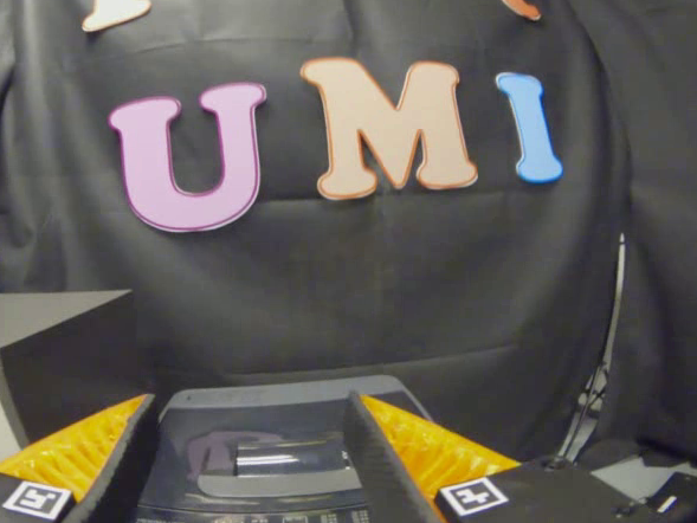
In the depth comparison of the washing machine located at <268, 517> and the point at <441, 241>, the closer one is the washing machine located at <268, 517>.
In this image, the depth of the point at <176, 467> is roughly 39.7 centimetres.
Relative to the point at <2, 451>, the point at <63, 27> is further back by 34.6 centimetres.
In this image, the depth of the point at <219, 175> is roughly 64.8 centimetres.
